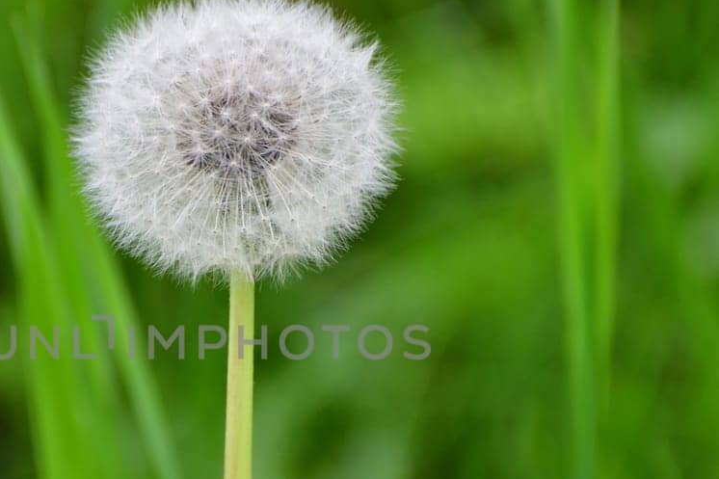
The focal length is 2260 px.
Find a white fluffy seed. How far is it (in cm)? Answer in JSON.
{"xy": [237, 134], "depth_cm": 28.4}
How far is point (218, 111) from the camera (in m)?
0.28
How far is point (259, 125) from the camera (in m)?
0.28
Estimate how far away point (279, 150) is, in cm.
28.4
